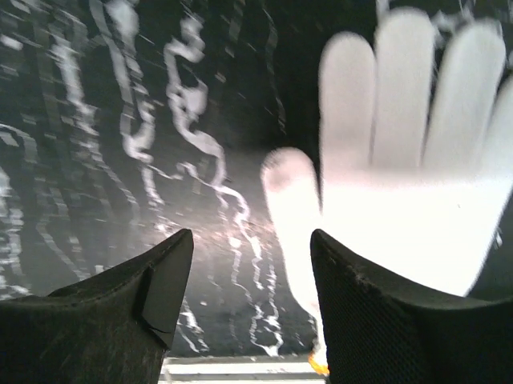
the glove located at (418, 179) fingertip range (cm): 10.4
